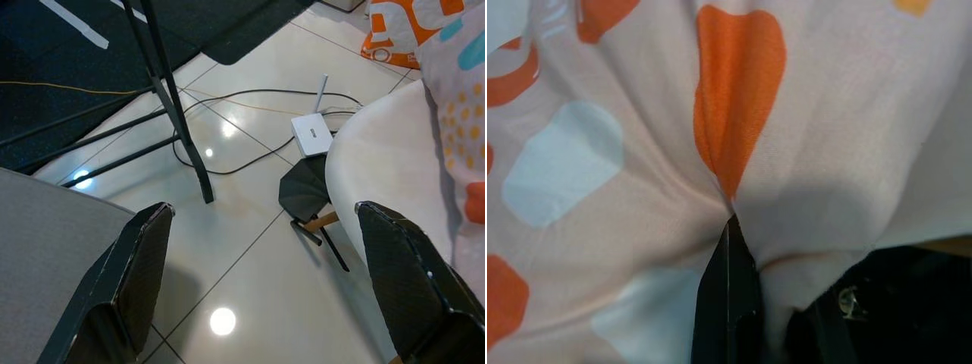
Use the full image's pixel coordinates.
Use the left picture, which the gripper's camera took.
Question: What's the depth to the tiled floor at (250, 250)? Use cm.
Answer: Around 81 cm.

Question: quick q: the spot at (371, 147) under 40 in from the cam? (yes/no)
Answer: yes

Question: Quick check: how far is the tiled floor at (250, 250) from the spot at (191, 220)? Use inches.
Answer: 7 in or so.

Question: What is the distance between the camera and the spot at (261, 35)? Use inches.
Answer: Roughly 50 in.

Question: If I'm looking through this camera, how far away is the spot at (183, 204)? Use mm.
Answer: It's about 878 mm away.

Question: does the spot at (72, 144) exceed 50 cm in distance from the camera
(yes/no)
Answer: yes

